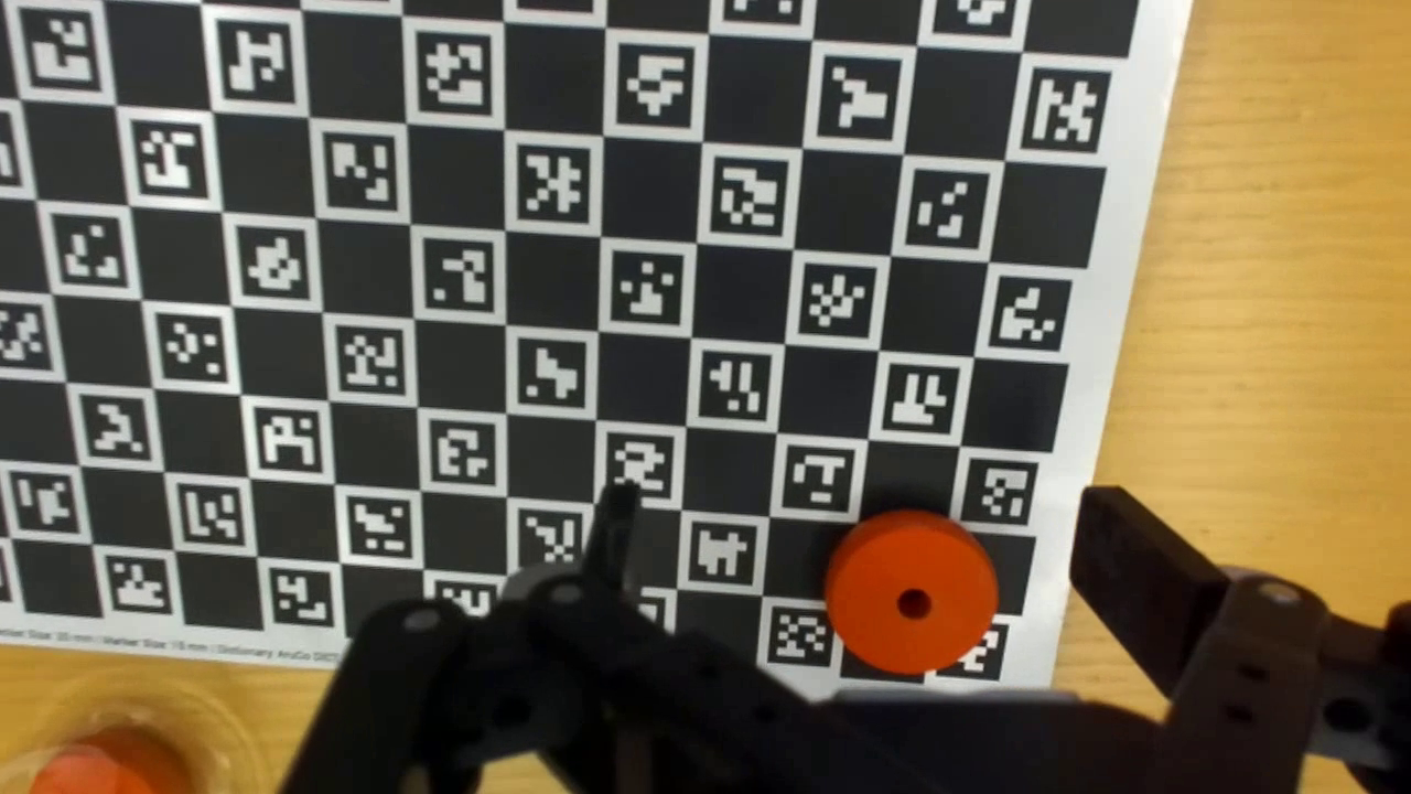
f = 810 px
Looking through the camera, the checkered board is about 6.5 inches away.
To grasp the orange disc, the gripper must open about 1.5 inches.
